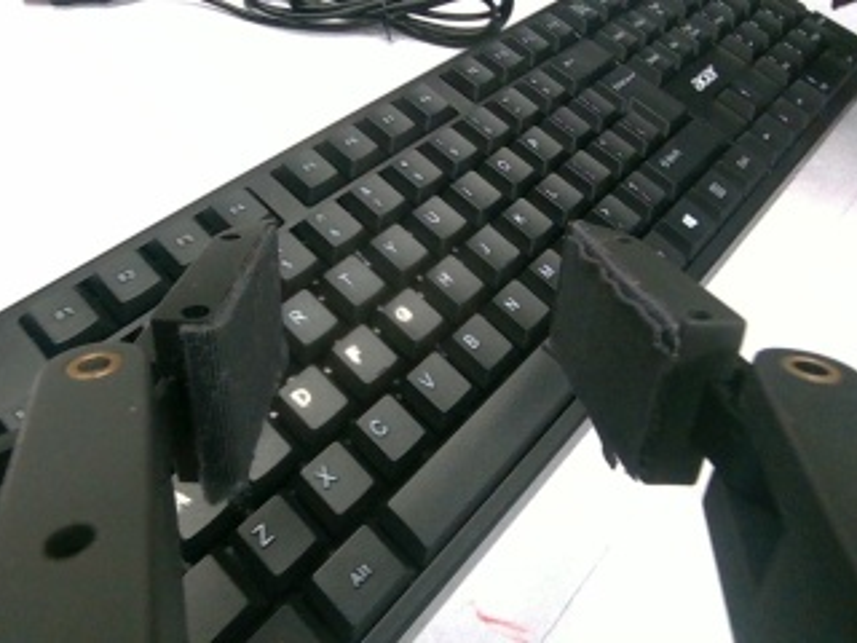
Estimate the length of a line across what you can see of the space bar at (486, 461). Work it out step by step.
Real size: about 1.7 cm
Edges: (455, 432), (503, 478)
Size in the image = sqrt((503 - 455)^2 + (478 - 432)^2) = 66 px
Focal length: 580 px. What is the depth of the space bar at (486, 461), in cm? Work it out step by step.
Depth = focal length * real size / size in the image = 580 * 1.7 / 66 = 14.9 cm
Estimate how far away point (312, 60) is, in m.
0.253
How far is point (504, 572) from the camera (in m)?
0.152
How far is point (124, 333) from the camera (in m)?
0.152
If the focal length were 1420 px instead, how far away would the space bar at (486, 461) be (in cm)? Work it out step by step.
Depth = focal length * real size / size in the image = 1420 * 1.7 / 66 = 36.6 cm
